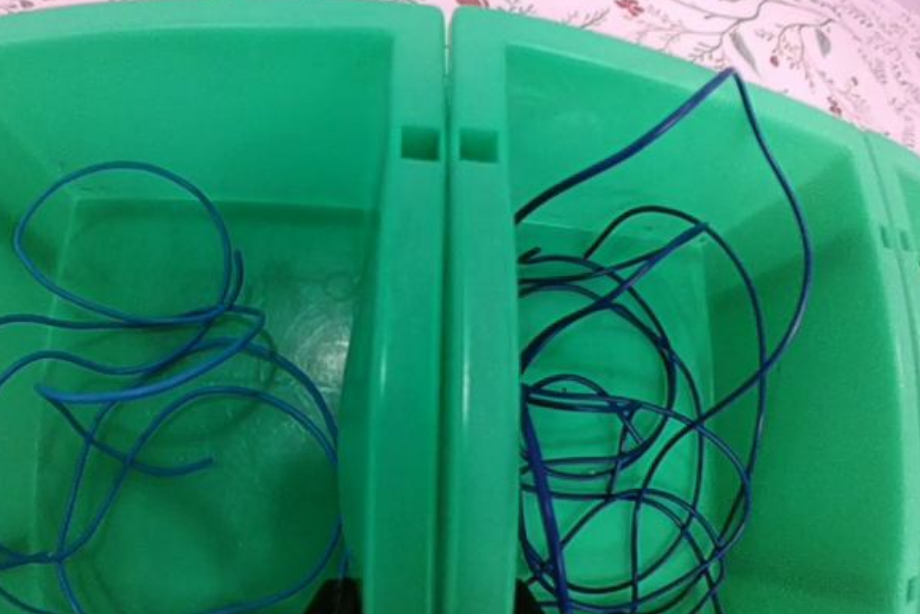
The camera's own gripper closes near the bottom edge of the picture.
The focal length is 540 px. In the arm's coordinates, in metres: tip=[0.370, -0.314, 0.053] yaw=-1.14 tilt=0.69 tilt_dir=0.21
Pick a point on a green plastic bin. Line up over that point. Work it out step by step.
Green plastic bin: pixel (297, 110)
Where the gripper would land: (423, 603)
Offset right in the image ≈ -0.028 m
Offset up in the image ≈ 0.103 m
Image right, in the arm's axes = (cos(yaw), sin(yaw)) = (cos(-1.14), sin(-1.14)) = (0.418, -0.909)
Image up, in the arm's axes = (-sin(yaw), cos(yaw)) = (0.909, 0.418)
Move = offset right × image right + offset up × image up = -0.028 × (0.418, -0.909) + 0.103 × (0.909, 0.418) = (0.082, 0.069) m
Target = tip + move = (0.370, -0.314) + (0.082, 0.069) = (0.452, -0.245) m
Distance to move = √(0.082² + 0.069²) = 0.107 m
Already lined up (within 0.02 m)? 0.107 ≥ 0.02, so no
